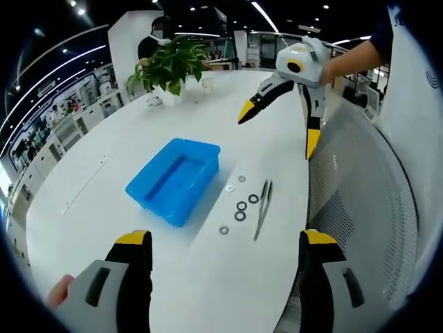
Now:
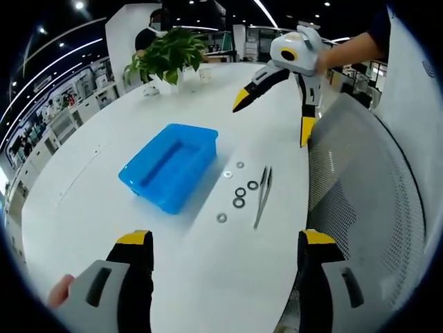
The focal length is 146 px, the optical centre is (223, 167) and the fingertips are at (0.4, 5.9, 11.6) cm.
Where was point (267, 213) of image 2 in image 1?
[267, 225]
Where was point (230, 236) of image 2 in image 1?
[232, 246]
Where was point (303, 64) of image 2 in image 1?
[309, 76]
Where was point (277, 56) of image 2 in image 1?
[283, 68]
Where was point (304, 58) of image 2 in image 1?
[309, 70]
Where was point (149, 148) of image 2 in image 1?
[155, 163]
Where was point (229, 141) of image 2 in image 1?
[231, 155]
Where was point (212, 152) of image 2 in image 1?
[214, 167]
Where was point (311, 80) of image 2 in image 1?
[316, 91]
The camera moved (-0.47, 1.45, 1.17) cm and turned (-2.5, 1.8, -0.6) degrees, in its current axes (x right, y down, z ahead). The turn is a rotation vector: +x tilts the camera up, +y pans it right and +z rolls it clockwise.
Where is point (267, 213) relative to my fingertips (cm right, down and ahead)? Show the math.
Match in image 1: (267, 225)
Lens distortion: small
With the camera's turn undone = (267, 225) rotated by (2.5, -1.8, 0.6) degrees = (261, 218)
Shift in x = 261 - 267 = -6 px, too small to triangulate
Depth by eye: about 20.8 cm
Right of the camera: about 6.8 cm
Down from the camera: about 7.1 cm
Offset = (right, down, depth) - fingertips = (6.8, 7.1, 20.8) - (0.4, 5.9, 11.6) = (6.4, 1.2, 9.2) cm
Between the fingers? no
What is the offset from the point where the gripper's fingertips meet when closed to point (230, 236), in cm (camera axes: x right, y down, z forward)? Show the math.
Match in image 1: (232, 246)
Lens distortion: too large to triangulate
Depth by eye: about 18.8 cm
Right of the camera: about 1.1 cm
Down from the camera: about 9.7 cm
Offset = (right, down, depth) - fingertips = (1.1, 9.7, 18.8) - (0.4, 5.9, 11.6) = (0.7, 3.8, 7.2) cm
Between the fingers? no
